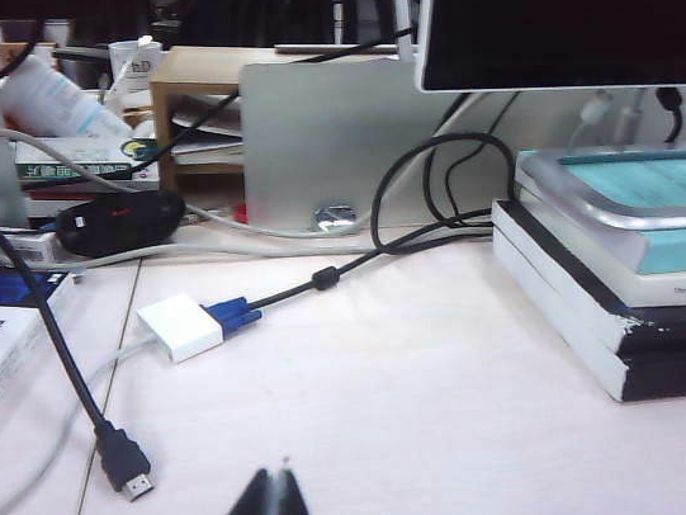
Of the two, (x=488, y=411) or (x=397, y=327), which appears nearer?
(x=488, y=411)

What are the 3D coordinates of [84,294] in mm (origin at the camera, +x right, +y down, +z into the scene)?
(-207, 30, 458)

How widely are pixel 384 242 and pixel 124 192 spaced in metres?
0.247

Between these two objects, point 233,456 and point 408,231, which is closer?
point 233,456

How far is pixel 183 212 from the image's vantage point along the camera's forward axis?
52.6 centimetres

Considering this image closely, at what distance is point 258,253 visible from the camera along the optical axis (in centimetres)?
51.5

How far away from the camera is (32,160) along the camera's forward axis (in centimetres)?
52.4

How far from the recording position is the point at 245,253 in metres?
0.517

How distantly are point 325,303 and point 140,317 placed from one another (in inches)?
5.44

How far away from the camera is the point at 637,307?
37.2cm

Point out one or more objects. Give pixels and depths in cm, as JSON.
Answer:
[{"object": "HDMI plug", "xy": [123, 462], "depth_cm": 29.8}]

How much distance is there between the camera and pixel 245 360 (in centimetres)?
39.0

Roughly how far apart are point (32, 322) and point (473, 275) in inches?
13.29

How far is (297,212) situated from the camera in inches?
22.10

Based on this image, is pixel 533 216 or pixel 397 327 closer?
pixel 397 327

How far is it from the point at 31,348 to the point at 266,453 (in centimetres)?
18.6

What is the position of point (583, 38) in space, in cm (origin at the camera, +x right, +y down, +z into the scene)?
(16.4, -15.0, 40.0)

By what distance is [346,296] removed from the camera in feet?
1.510
